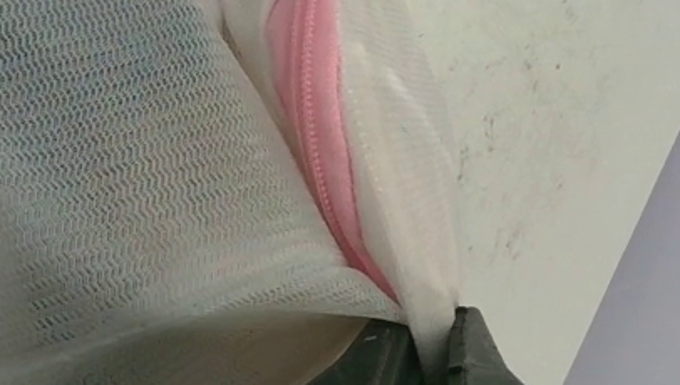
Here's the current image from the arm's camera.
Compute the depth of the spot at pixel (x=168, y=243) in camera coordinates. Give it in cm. 12.3 cm.
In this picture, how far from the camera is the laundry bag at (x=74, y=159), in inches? 5.0 in.
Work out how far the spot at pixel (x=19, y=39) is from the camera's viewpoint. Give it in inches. 5.2 in.
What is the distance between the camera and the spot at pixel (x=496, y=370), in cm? 9.9 cm.
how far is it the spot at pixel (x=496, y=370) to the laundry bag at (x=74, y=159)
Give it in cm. 7.7 cm.
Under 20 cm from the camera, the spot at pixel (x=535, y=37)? Nope.
